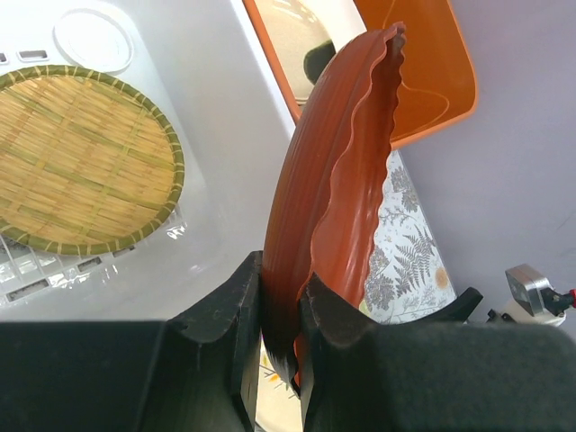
Is the surface at [248, 55] nearer to the camera than the surface at [419, 121], or the other way round? -> The surface at [248, 55] is closer.
the camera and the surface at [474, 235] less than 30 cm apart? -> no
What is the distance between the camera and the surface at [559, 211]? -> The depth is 54.4 cm.
